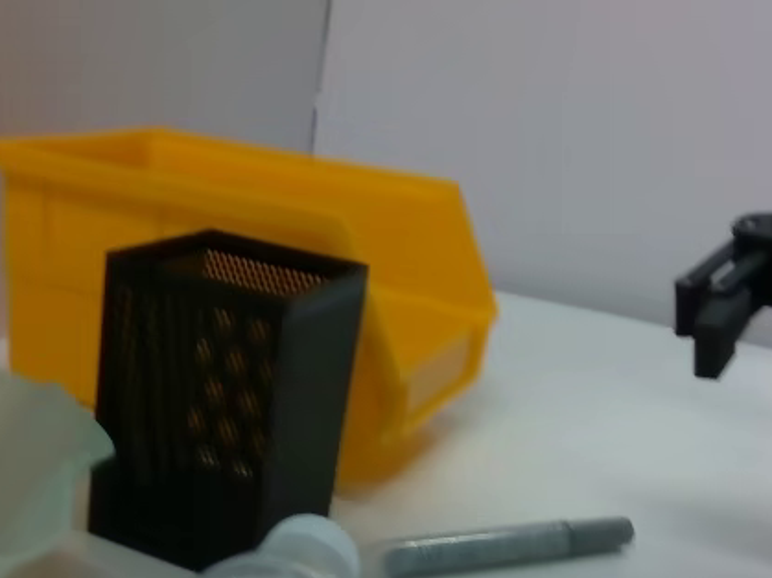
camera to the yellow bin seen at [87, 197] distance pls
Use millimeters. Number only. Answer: 509
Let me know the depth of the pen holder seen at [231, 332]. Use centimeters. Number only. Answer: 37.3
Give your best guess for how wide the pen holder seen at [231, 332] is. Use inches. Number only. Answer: 3.8
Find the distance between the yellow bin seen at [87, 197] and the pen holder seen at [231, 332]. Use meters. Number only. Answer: 0.170
